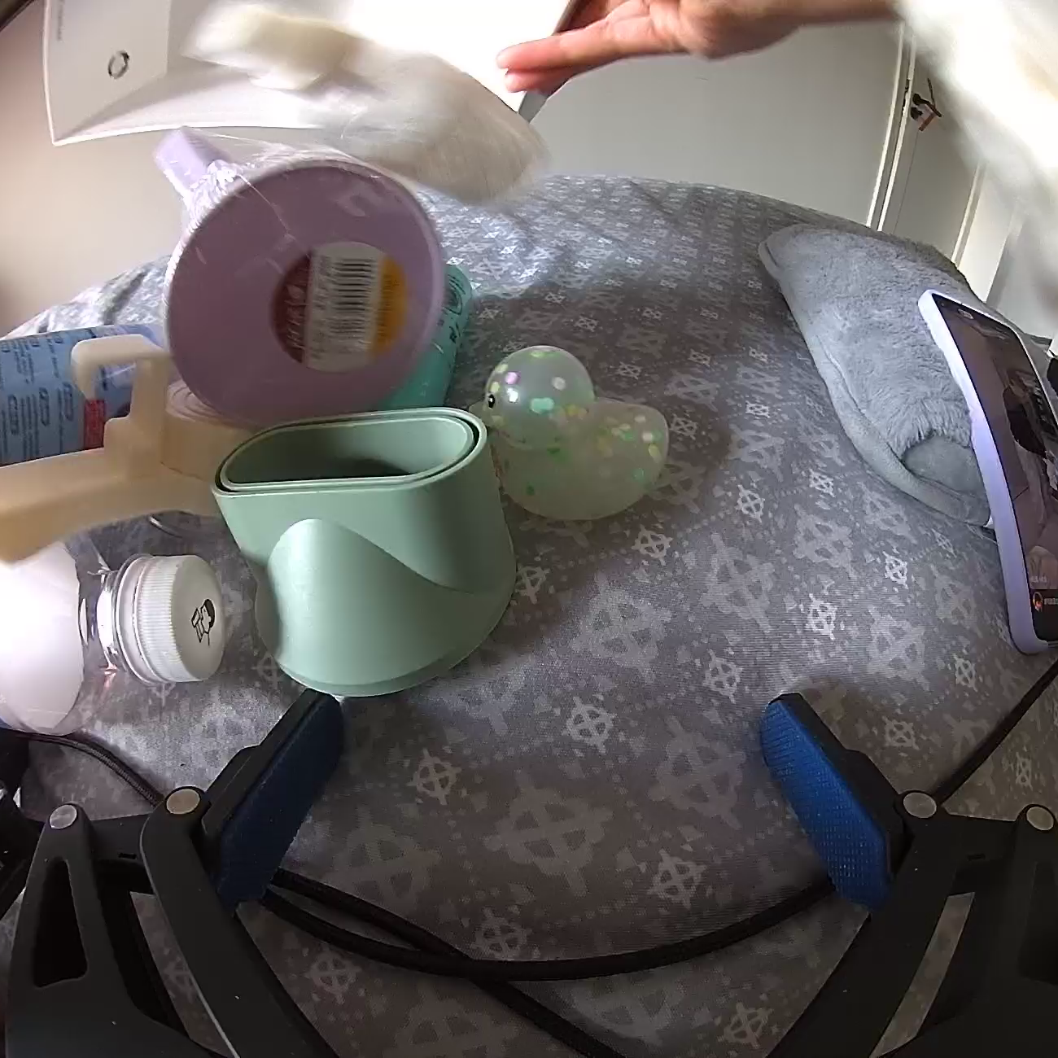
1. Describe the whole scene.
A gripper with two blue-padded jaws is open over a grey patterned cloth. On the left are a purple container, a pale green holder, a bottle with a white cap and other items, with a clear speckled duck beside them. On the right a phone leans against a fluffy grey item, and a person's hand reaches in at the top near some blurry pale objects.
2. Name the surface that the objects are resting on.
A grey patterned fabric surface
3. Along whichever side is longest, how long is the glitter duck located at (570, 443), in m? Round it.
0.05 metres
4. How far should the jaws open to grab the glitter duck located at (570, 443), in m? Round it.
0.04 metres
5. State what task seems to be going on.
An open gripper seems to be getting ready to pick up or sort items on the cloth, though the exact task isn't clear.
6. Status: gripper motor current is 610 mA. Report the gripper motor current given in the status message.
The gripper motor current is 610 mA.
